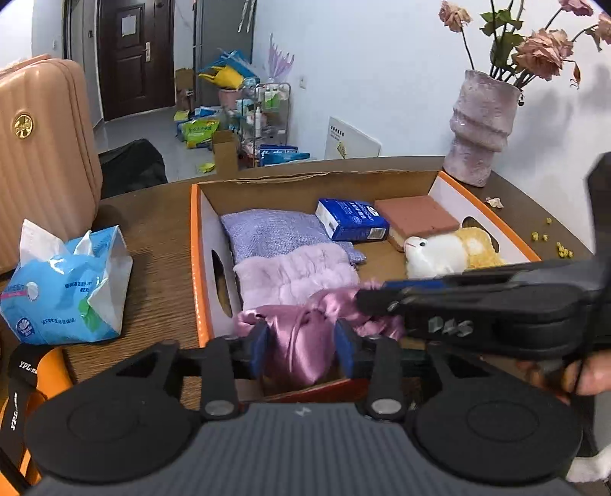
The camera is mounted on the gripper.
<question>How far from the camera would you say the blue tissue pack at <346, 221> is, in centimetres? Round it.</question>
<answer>Close to 30 centimetres.</answer>
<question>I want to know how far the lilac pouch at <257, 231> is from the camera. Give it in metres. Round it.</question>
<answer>Looks like 0.27 metres.</answer>
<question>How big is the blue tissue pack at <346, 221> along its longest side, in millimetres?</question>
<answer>Around 83 millimetres, longest side.</answer>
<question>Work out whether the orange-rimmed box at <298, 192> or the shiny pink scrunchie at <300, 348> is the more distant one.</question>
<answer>I think the orange-rimmed box.</answer>
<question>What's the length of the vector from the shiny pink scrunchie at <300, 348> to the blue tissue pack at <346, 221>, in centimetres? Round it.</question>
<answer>Roughly 19 centimetres in a straight line.</answer>
